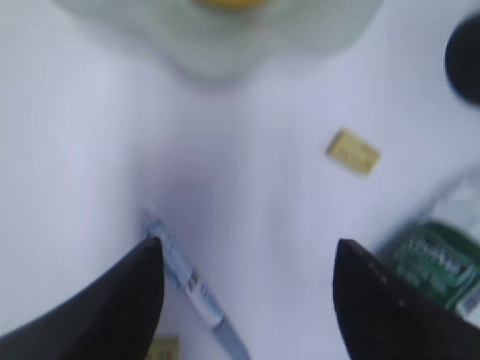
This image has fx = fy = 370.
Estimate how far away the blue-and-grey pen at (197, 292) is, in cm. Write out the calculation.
True size ≈ 1.3 cm
Opposite edges: (190, 298), (207, 286)
Apparent size = √((207 − 190)² + (298 − 286)²) = 21 px
Distance from the camera = focal length × true size ÷ apparent size = 370 × 1.3 ÷ 21 = 22.9 cm
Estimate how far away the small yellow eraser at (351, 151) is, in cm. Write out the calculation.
True size ≈ 3.4 cm
Opposite edges: (333, 139), (374, 166)
Apparent size = √((374 − 333)² + (166 − 139)²) = 49 px
Distance from the camera = focal length × true size ÷ apparent size = 370 × 3.4 ÷ 49 = 25.7 cm
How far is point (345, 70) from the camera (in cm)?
24.8
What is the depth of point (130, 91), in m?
0.22
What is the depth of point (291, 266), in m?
0.26
